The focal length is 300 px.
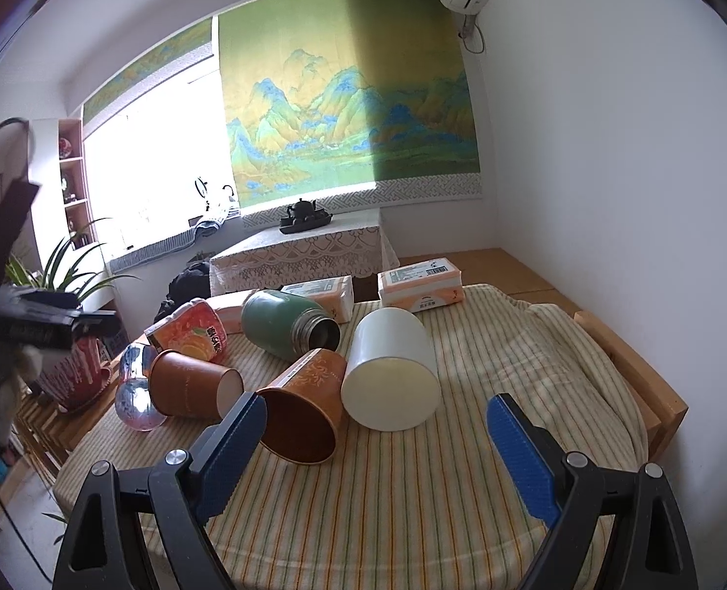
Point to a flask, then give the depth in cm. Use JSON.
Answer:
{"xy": [286, 322], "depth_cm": 31.4}

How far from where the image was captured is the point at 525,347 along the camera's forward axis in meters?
0.288

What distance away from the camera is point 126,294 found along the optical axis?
6.676 ft

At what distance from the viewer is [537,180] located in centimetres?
112.2

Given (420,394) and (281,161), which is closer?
(420,394)

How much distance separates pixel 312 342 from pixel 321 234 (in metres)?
0.843

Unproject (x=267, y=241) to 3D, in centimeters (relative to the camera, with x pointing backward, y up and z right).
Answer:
(-124.5, 23.5, -41.4)

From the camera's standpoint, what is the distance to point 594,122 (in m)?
0.623

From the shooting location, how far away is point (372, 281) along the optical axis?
1.182m

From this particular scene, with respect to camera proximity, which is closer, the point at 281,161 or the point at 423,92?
the point at 423,92

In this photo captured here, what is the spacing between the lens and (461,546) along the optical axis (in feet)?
0.410

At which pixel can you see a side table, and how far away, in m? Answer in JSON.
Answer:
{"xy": [301, 259], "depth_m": 1.126}

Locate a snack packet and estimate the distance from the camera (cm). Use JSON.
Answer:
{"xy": [190, 337], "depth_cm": 33.4}

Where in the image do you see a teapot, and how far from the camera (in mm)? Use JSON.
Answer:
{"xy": [303, 214], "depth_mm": 1335}

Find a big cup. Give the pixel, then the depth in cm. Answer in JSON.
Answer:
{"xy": [391, 371], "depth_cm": 20.8}

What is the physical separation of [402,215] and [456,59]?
42.32 inches

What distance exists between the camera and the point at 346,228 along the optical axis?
3.650 feet

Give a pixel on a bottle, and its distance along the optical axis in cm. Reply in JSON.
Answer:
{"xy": [136, 389], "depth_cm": 25.0}

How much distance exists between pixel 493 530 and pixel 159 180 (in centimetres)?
325.8

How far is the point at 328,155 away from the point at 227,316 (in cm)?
144.9

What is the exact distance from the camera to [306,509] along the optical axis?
0.551 feet

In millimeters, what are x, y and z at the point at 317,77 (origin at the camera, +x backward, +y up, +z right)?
(-1424, 1282, -279)

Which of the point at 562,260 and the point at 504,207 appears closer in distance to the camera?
the point at 562,260
